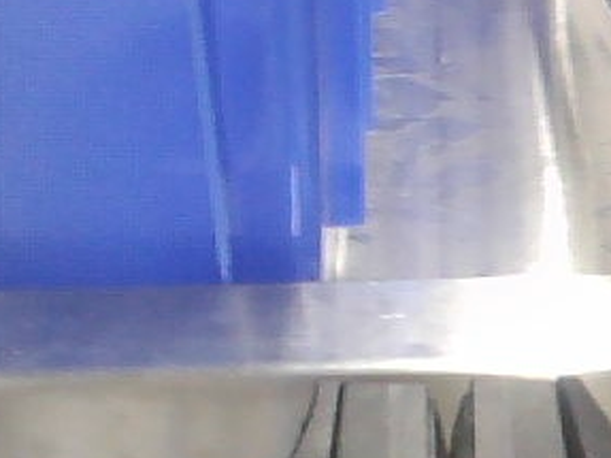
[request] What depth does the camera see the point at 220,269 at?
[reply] 27.1 centimeters.
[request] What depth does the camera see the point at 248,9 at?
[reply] 23.7 centimeters.
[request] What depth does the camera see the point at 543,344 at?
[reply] 21.7 centimeters.
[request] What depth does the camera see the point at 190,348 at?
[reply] 23.3 centimeters.
